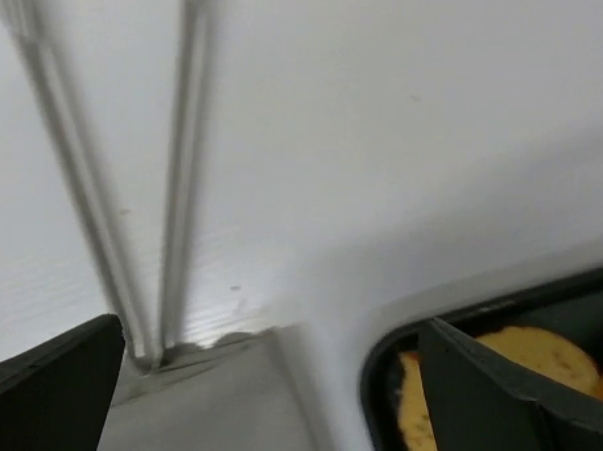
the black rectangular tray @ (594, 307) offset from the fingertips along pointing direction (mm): 89
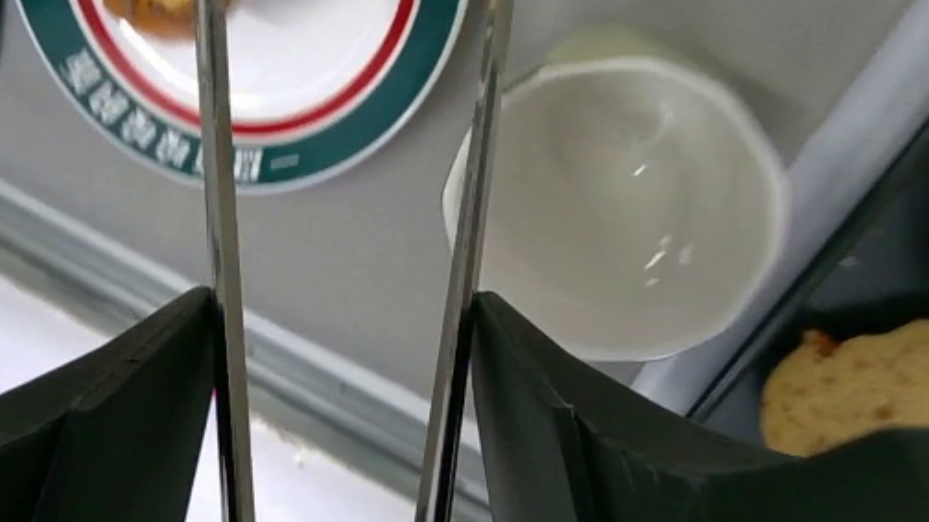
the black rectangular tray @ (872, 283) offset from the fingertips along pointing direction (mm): 75
